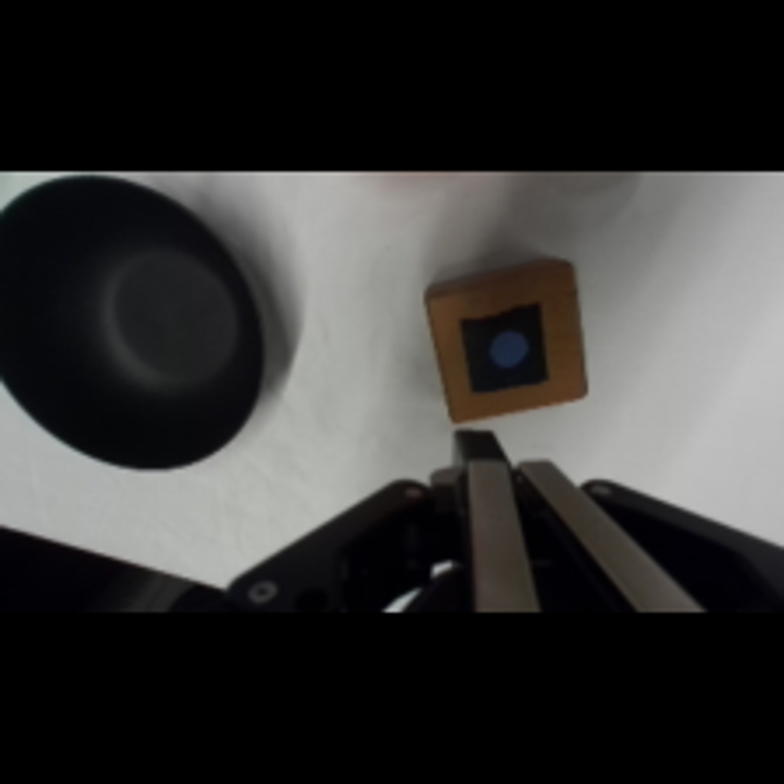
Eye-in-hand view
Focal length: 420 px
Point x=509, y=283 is forty-three millimetres above the table.
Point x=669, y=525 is two hundred six millimetres above the table.
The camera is two hundred ninety millimetres above the table.
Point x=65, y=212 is forty-three millimetres above the table.
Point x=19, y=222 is fifty-four millimetres above the table.
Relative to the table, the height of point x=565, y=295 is forty-six millimetres.
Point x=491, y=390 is forty-five millimetres above the table.
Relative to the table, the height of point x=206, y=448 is fifty-two millimetres.
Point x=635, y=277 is zero millimetres above the table.
